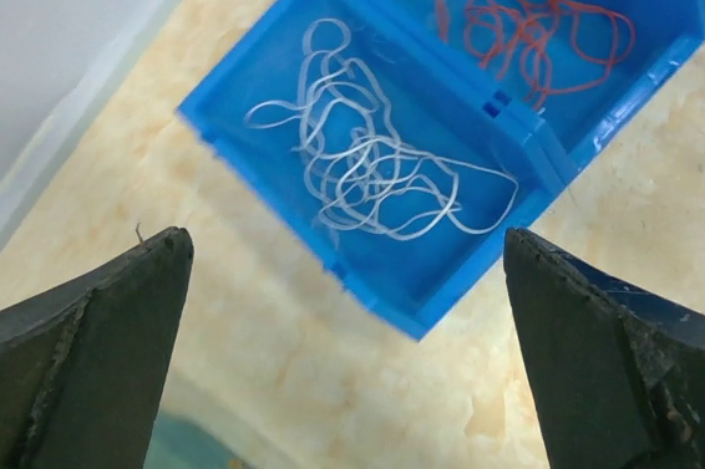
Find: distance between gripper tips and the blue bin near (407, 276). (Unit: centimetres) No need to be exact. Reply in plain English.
The blue bin near (407, 276) is located 30 centimeters from the end effector's fingertips.

